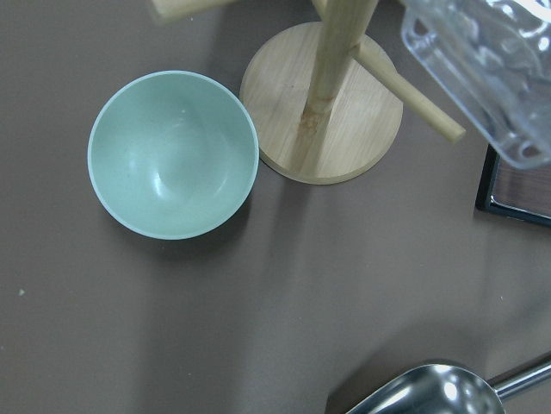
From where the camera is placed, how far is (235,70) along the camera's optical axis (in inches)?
14.83

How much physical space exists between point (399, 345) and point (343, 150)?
0.601ft

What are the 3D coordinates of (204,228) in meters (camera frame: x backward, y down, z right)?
(-0.315, 0.018, -0.057)

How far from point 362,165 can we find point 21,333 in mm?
344

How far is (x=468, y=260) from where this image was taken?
1.197ft

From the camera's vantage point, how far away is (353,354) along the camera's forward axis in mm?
359

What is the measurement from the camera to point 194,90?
33.2 centimetres

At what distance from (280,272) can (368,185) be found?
4.50 inches

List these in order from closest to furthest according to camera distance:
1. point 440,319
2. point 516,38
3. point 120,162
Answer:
1. point 516,38
2. point 120,162
3. point 440,319

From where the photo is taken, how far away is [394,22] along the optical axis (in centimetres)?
38.1

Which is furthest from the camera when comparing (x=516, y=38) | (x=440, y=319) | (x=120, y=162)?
(x=440, y=319)

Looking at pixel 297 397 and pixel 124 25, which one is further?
pixel 124 25

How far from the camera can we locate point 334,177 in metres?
0.361

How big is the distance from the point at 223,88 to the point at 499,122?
0.749 ft

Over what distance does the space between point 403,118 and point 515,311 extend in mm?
204

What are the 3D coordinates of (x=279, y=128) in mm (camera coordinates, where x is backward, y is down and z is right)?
(-362, -70, 3)

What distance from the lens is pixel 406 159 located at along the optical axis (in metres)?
0.371

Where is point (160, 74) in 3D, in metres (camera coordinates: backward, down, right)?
(-0.319, -0.105, -0.093)

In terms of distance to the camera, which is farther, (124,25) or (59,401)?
(124,25)

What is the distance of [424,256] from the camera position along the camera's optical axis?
1.197ft

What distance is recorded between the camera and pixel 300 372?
35.8 centimetres

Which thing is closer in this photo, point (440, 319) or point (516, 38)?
point (516, 38)

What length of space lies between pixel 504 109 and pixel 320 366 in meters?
0.292
